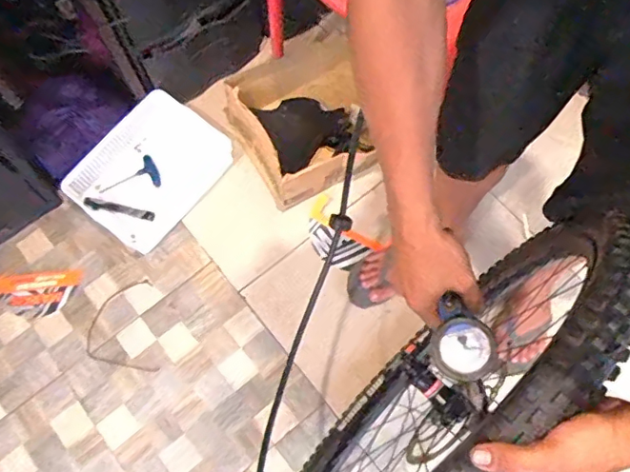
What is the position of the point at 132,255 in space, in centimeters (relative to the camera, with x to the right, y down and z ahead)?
(-41.9, 4.5, 121.9)

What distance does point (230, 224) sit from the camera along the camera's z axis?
1277 mm

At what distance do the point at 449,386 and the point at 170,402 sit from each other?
0.621 meters

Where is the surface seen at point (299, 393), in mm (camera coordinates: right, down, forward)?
(-32, 330, 1110)

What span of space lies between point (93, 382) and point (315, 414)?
479 mm

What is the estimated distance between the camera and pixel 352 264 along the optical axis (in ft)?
3.936

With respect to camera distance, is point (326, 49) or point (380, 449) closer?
point (380, 449)

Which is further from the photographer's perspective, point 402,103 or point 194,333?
point 194,333

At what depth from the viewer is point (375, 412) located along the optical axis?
3.279 feet

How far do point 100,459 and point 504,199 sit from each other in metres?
1.042

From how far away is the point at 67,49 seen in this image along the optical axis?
1.187 m

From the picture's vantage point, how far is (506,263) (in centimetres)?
95.9

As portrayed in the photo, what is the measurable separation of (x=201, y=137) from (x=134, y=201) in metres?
0.215

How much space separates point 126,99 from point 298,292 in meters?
0.624

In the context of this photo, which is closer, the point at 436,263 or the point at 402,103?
the point at 402,103

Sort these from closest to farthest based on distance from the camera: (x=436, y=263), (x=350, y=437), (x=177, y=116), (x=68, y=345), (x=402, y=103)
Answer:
(x=402, y=103), (x=436, y=263), (x=350, y=437), (x=68, y=345), (x=177, y=116)

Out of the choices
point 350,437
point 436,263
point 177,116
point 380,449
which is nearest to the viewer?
point 436,263

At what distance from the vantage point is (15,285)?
47.00 inches

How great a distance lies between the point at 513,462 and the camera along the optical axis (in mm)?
426

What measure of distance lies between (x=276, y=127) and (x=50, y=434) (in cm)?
84.8

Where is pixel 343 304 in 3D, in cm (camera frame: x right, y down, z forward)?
(6.3, 15.0, 117.2)

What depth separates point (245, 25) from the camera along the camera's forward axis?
1267 mm

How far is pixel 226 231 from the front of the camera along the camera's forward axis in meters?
1.273
